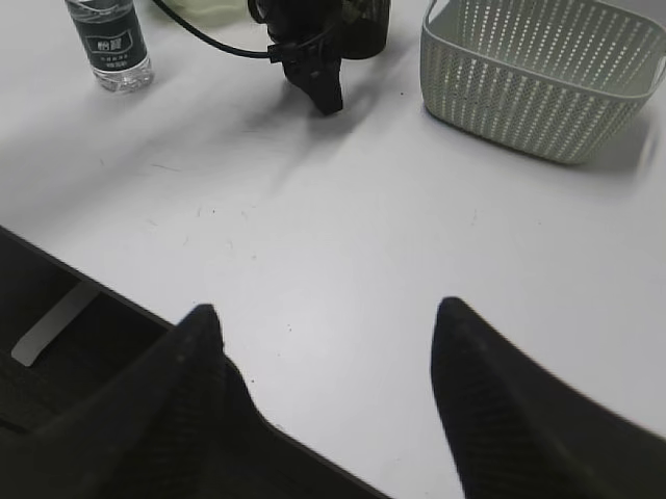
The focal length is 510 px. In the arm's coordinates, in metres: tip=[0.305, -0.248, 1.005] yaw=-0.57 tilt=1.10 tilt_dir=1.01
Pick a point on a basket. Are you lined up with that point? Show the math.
Basket: at (546, 78)
Where the gripper would land if it went straight down: below the picture
Offset right in the picture ≈ 0.176 m
Offset up in the picture ≈ 0.291 m
Picture right, in the arm's axes = (cos(yaw), sin(yaw)) = (cos(-0.57), sin(-0.57)) = (0.842, -0.540)
Picture up, in the arm's axes = (-sin(yaw), cos(yaw)) = (0.540, 0.842)
Move = offset right · picture right + offset up · picture up = 0.176 · (0.842, -0.540) + 0.291 · (0.540, 0.842) = (0.305, 0.150) m
Target = tip + move = (0.305, -0.248) + (0.305, 0.150) = (0.610, -0.098) m
Distance to move = √(0.305² + 0.150²) = 0.340 m
Lined up (within 0.02 m)? 0.340 ≥ 0.02, so no
